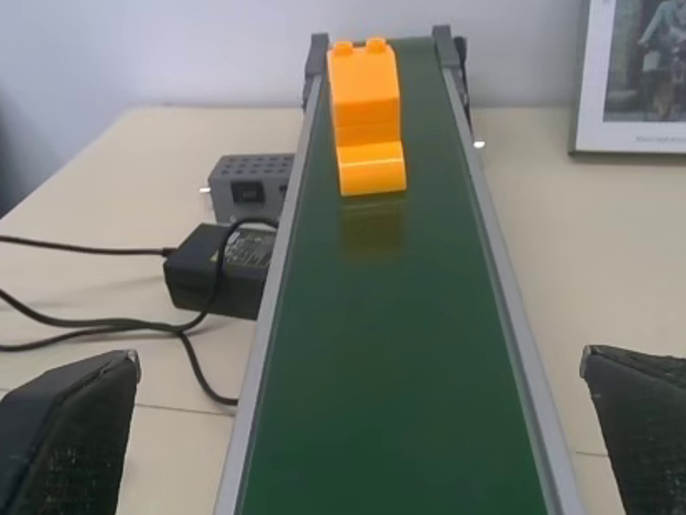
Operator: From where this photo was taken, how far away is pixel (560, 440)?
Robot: 7.6 in
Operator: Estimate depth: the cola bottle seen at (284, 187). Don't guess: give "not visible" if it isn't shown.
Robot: not visible
